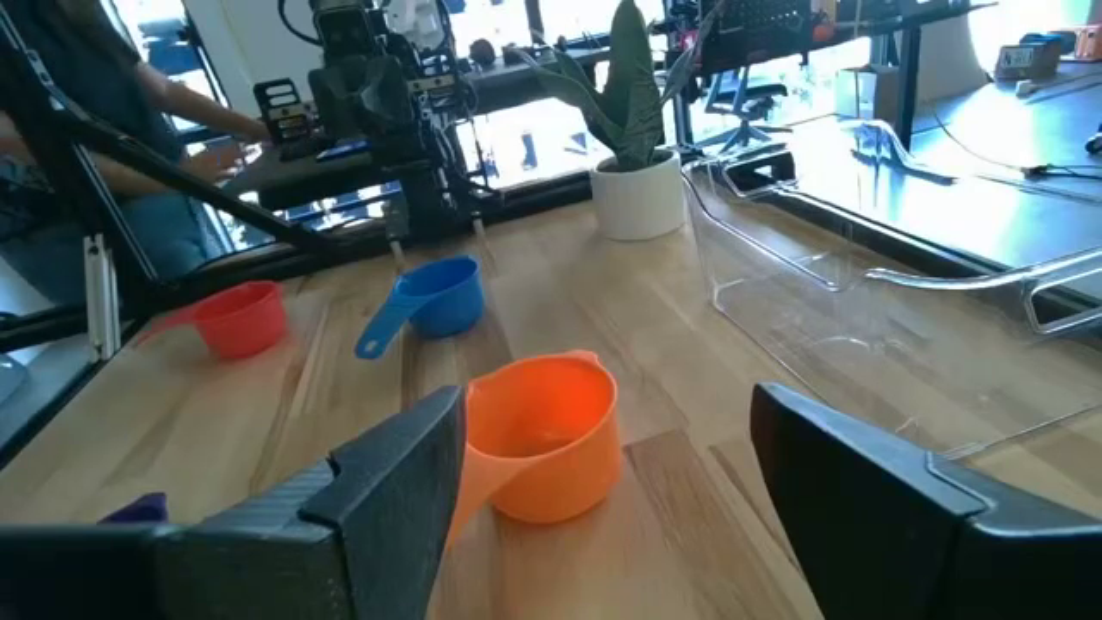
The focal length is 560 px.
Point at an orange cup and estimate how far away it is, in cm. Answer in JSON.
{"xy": [557, 474], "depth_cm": 26.0}
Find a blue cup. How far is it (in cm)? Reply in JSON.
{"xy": [434, 300], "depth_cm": 45.9}
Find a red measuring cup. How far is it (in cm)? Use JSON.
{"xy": [238, 319], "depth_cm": 50.9}
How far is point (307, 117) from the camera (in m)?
0.524
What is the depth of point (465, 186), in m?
0.730
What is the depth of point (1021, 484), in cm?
25.4
